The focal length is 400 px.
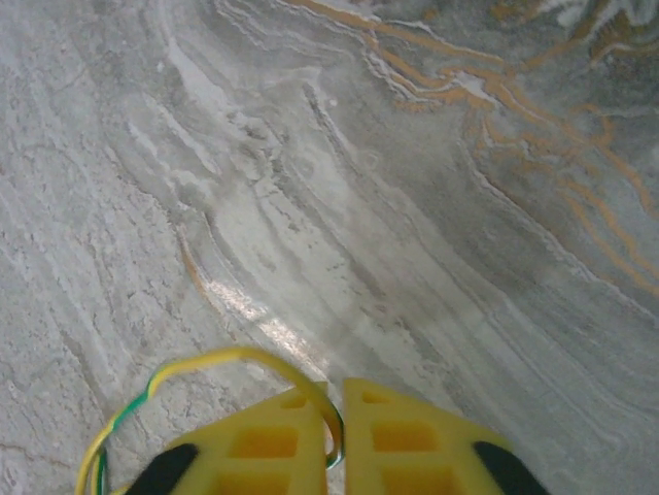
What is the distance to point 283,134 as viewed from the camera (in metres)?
0.102

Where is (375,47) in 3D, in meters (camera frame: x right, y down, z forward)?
(0.010, -0.046, 0.093)

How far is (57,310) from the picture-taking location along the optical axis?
0.134 metres

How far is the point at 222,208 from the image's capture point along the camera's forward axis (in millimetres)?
110

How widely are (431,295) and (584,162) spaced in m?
0.042

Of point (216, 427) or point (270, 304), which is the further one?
point (270, 304)

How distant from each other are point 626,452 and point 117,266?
13.9 cm

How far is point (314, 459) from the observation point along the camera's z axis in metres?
0.060

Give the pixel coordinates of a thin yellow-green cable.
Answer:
(206,362)

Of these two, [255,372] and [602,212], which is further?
[255,372]

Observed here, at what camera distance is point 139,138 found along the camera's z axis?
117mm

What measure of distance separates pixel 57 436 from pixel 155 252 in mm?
81

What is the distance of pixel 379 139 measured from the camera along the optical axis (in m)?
0.095

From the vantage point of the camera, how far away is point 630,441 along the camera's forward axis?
0.275 ft

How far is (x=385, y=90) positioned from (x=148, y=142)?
6.9 centimetres

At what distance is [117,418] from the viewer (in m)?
0.129

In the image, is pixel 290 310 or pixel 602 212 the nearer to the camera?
pixel 602 212

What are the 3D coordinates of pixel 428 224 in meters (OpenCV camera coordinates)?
(0.023, -0.005, 0.093)
